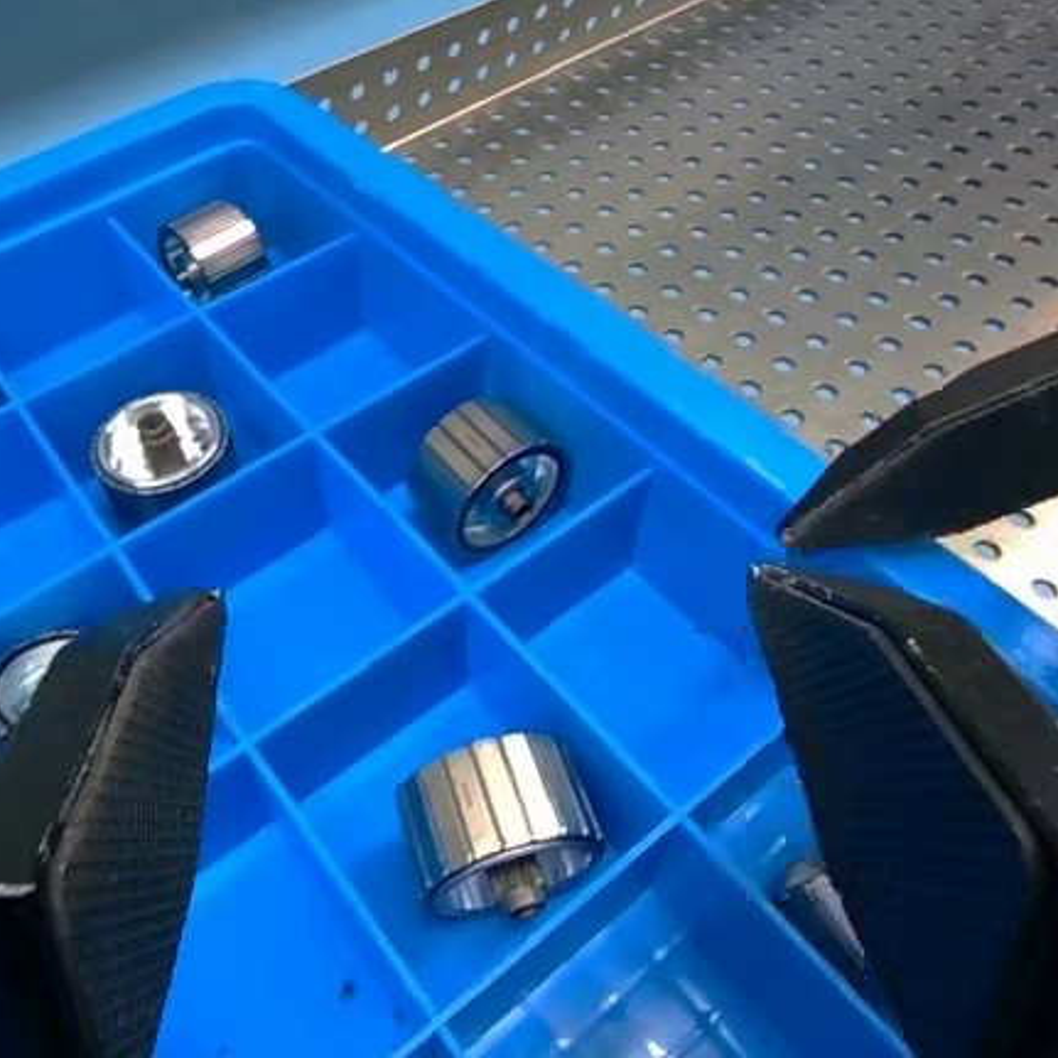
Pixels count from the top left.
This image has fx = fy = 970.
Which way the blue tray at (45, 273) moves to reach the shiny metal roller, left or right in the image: right.
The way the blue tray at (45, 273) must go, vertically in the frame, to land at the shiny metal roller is down.
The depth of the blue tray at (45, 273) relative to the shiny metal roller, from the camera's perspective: farther.
